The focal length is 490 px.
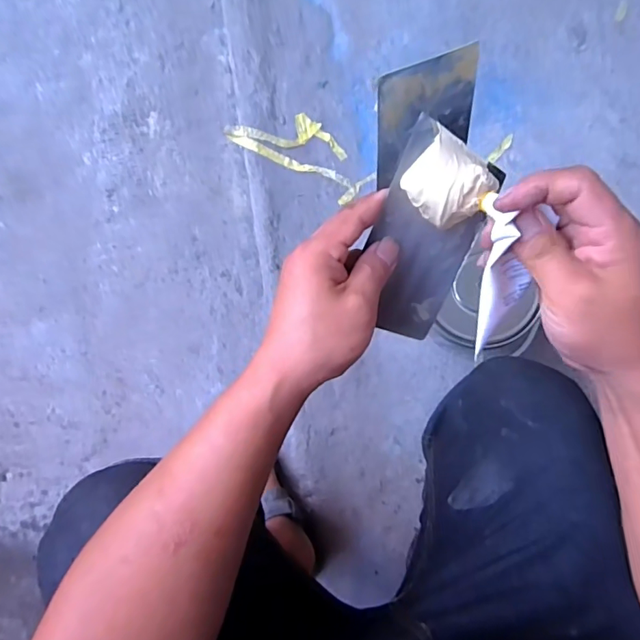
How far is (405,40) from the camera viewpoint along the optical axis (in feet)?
2.496

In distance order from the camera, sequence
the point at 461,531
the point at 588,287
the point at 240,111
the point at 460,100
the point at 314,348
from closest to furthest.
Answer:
the point at 588,287 < the point at 314,348 < the point at 460,100 < the point at 461,531 < the point at 240,111

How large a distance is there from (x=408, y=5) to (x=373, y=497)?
759 millimetres

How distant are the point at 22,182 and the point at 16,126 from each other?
0.091 metres

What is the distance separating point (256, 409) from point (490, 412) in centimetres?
26.6

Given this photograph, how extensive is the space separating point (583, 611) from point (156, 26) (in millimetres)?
909

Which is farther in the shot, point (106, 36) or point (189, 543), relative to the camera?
point (106, 36)

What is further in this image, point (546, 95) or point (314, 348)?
point (546, 95)

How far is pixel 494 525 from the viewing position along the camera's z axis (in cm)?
42.7

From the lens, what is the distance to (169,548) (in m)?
0.263

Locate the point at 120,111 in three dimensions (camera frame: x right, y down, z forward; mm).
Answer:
(-312, -327, 770)

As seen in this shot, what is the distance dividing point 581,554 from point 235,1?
0.836 m

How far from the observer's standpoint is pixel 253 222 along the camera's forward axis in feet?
2.472

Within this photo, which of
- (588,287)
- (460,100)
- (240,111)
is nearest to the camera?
(588,287)

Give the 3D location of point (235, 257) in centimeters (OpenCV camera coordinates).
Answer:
(-13.0, -9.6, 75.6)

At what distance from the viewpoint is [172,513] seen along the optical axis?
0.886ft

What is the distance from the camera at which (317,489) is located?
735mm

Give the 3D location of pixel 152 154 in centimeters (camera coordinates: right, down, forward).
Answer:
(-26.0, -25.7, 76.4)

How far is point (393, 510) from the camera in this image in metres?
0.746

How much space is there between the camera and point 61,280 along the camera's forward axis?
790 mm

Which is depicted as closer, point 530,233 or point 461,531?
point 530,233

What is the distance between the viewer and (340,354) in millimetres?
289

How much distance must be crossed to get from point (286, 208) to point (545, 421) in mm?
472
